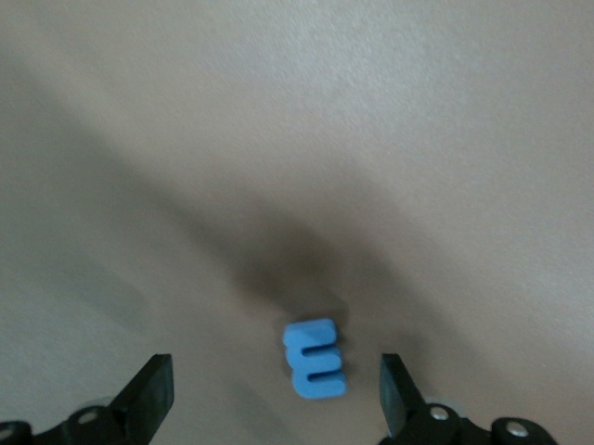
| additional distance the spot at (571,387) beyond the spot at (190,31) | 2.9cm |
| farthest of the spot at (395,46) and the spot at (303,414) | the spot at (303,414) |
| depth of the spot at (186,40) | 14.3cm |
